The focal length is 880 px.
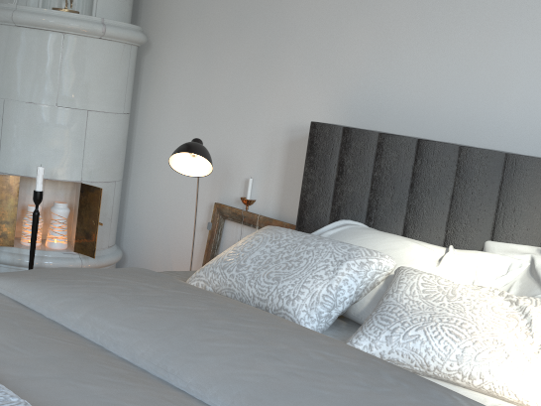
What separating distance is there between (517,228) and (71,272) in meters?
1.28

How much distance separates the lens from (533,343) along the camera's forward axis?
6.42ft

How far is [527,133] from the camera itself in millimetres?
2749

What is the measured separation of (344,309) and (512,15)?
3.81 feet

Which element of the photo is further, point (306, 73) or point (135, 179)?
point (135, 179)

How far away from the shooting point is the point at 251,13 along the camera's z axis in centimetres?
373

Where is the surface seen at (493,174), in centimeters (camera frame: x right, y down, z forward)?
(67, -9, 265)

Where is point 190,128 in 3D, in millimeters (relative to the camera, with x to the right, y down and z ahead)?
(-364, -339, 4024)

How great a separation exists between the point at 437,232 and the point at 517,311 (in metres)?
0.76

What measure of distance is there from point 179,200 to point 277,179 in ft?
2.20

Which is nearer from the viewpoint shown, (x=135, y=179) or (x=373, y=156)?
(x=373, y=156)

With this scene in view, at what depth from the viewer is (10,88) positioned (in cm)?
377

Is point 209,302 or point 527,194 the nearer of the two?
point 209,302

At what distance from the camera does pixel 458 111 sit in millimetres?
2942

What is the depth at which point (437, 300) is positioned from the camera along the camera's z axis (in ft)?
6.89

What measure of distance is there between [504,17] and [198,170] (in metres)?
1.15

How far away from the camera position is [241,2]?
149 inches

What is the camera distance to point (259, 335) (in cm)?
185

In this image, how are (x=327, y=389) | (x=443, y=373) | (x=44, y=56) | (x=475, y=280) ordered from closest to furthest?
(x=327, y=389) → (x=443, y=373) → (x=475, y=280) → (x=44, y=56)

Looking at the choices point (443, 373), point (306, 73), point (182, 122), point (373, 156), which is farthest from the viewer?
point (182, 122)

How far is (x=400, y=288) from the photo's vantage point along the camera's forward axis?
2163 millimetres

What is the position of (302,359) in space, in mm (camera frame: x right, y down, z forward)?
(64, 312, 1743)

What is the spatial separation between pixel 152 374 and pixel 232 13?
7.83ft
